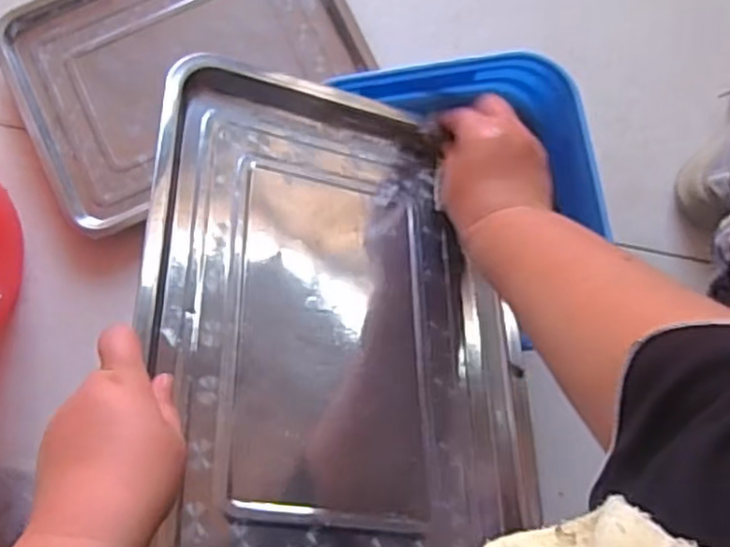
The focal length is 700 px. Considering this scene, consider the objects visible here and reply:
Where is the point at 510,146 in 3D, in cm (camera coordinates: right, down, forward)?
(10.2, -9.4, 53.0)

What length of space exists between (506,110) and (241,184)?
209mm

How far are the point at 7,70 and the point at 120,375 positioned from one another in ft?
1.731

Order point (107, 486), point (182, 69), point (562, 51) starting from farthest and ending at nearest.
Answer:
point (562, 51) → point (182, 69) → point (107, 486)

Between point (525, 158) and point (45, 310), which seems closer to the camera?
point (525, 158)

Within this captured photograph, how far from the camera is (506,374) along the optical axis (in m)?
0.544

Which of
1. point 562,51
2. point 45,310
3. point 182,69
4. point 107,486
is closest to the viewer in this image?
point 107,486

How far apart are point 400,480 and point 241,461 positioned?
11.1 centimetres

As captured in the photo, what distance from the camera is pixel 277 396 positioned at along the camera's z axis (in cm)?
46.6

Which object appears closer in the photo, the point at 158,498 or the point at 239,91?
the point at 158,498

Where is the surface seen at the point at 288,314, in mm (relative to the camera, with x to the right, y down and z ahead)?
(-57, 28, 493)

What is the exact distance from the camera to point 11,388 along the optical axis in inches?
28.14

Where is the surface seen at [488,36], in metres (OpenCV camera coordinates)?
(0.134, -0.268, 0.808)

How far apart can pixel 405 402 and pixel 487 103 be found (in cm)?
23.5

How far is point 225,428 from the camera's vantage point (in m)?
0.441

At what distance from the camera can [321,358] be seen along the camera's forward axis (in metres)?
0.494

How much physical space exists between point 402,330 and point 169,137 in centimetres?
22.0

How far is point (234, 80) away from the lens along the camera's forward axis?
0.524 metres

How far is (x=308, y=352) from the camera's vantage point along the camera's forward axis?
490 mm

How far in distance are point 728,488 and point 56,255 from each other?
2.157 ft

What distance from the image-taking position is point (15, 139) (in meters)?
0.726

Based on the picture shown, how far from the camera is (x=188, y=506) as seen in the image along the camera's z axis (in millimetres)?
413
